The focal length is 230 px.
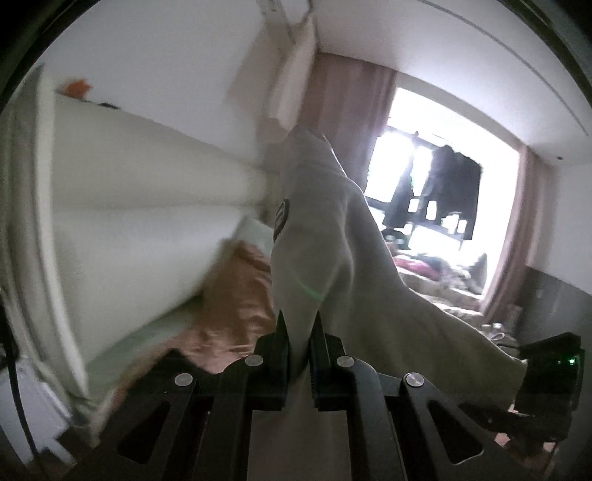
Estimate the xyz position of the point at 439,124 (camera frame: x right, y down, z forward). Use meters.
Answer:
(1.430, -1.335, 1.679)

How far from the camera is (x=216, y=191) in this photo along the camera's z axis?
3.032 ft

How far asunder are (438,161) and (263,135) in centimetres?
174.3

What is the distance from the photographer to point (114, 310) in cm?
42.5

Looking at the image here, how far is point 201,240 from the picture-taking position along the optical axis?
821mm

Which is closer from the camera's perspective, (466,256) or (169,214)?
(169,214)

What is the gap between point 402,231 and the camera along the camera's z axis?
2.27 metres

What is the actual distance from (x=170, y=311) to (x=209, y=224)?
387mm

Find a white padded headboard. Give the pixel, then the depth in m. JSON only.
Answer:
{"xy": [130, 240], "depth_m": 0.476}

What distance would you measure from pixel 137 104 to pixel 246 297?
77.5 cm

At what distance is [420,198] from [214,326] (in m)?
2.33

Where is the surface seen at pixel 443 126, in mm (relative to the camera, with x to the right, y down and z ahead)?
(1476, -1317, 1666)

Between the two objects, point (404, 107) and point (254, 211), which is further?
point (404, 107)

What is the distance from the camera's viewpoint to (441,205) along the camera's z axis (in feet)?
6.07

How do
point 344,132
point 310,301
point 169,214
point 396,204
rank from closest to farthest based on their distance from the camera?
point 310,301
point 169,214
point 344,132
point 396,204

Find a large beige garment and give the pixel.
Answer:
(333,258)

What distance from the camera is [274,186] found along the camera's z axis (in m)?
1.61

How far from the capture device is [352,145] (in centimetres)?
151.5

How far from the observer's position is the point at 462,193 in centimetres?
175.1
